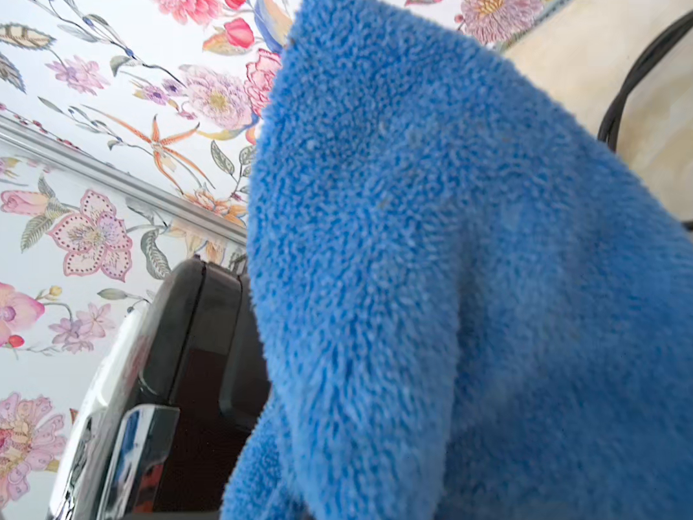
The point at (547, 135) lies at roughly 8 cm from the camera.
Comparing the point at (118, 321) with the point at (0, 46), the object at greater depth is the point at (118, 321).
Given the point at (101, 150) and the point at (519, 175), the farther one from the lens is the point at (101, 150).
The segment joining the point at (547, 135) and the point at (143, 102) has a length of 77 cm.
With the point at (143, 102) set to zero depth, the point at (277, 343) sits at -64 cm.
